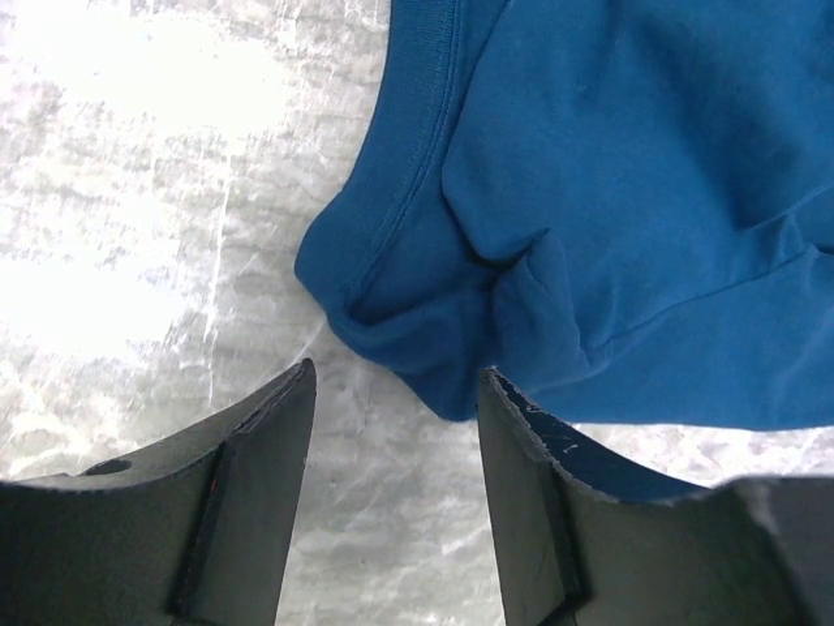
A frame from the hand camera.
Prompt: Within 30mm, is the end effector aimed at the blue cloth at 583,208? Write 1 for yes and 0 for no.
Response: 0

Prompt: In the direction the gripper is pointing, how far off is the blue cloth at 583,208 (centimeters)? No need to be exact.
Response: Estimated 8cm.

